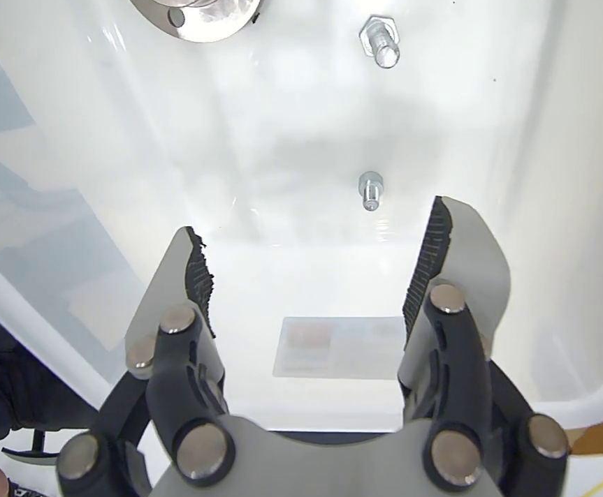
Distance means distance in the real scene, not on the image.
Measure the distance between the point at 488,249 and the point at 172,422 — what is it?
8.7 cm

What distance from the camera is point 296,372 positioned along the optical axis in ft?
0.481

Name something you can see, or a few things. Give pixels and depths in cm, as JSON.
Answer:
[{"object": "small bolt", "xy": [368, 190], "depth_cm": 16.1}, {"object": "larger bolt", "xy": [381, 40], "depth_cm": 9.9}]

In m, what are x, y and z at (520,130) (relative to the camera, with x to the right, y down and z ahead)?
(0.098, -0.053, 0.137)

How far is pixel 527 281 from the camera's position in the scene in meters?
0.192

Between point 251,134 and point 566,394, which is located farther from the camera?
point 251,134

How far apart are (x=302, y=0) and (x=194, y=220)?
5.09 inches

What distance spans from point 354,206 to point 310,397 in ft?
0.311

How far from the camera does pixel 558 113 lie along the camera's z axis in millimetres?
129

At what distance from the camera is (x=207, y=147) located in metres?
0.168

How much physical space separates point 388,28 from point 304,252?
12.8 centimetres

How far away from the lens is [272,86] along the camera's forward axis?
143mm

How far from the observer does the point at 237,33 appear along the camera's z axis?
0.130 metres

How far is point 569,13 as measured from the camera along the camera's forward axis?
0.342 feet

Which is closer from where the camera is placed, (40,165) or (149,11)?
(149,11)

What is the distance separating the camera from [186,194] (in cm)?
19.0

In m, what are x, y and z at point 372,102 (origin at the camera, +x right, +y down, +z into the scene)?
(0.029, -0.064, 0.140)

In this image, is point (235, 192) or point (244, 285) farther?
point (244, 285)
